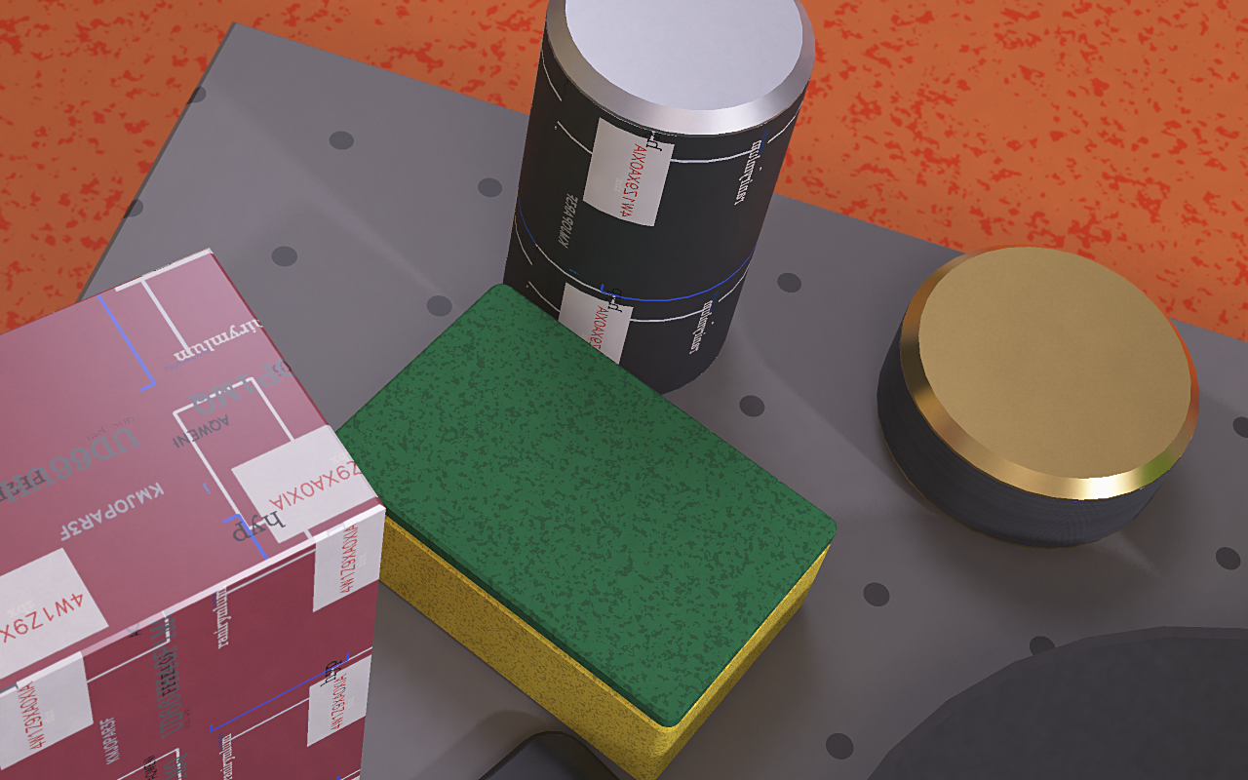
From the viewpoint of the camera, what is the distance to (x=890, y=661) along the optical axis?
54.6cm

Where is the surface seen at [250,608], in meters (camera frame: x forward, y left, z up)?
(0.368, 0.067, -0.039)

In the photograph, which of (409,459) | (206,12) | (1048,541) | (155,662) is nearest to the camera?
(155,662)

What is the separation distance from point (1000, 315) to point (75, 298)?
2.808 ft

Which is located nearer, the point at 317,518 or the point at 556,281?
the point at 317,518

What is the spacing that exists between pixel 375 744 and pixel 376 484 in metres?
0.065

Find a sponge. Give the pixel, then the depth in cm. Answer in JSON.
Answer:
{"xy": [580, 528], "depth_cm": 50.7}

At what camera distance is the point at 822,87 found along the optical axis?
1492 millimetres

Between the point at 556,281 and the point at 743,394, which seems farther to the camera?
the point at 743,394

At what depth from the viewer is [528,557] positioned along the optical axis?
50.1cm

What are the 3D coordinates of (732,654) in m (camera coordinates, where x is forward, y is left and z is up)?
(0.495, -0.026, -0.064)

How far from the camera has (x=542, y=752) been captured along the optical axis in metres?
0.508

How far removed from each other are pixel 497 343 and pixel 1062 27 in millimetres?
1122

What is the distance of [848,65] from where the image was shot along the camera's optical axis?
150.8 cm

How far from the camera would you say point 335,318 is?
58.1 centimetres

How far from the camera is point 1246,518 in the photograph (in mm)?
588

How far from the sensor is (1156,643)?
51.0cm

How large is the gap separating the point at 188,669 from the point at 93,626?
0.029m
